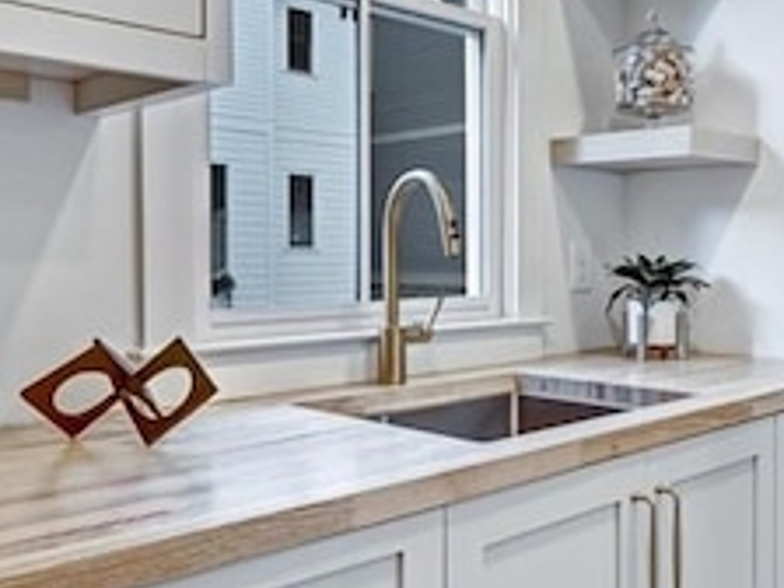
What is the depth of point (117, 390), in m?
1.27
